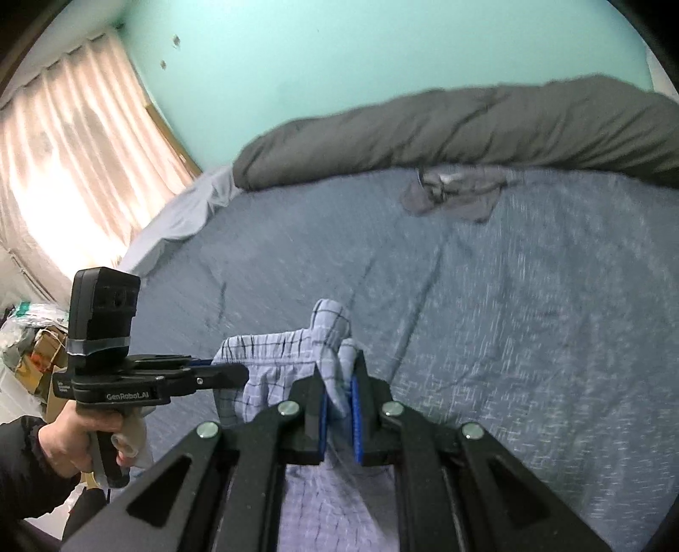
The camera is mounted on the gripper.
**Question:** What depth would a depth sensor at the camera report for the spot at <463, 322>, in mm?
**Answer:** 289 millimetres

**Question:** What depth would a depth sensor at the camera report for the spot at <318, 180>, in mm?
**Answer:** 825 millimetres

**Question:** What depth would a depth sensor at the camera report for the spot at <425, 292>, in mm?
**Answer:** 346 millimetres

